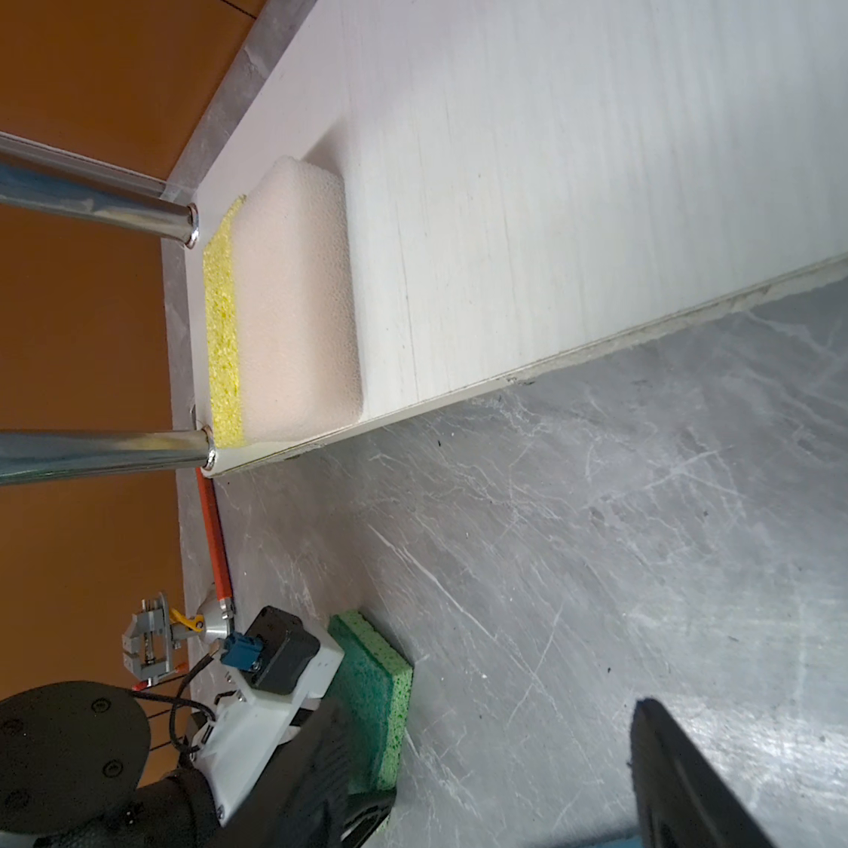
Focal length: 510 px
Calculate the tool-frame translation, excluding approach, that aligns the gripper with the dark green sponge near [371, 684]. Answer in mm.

The in-plane displacement from the gripper axis to the dark green sponge near [371, 684] amounts to 76 mm left and 184 mm down.

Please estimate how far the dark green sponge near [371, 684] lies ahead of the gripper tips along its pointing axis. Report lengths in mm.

Along where the gripper points, the separation between its tips and the dark green sponge near [371, 684] is 159 mm.

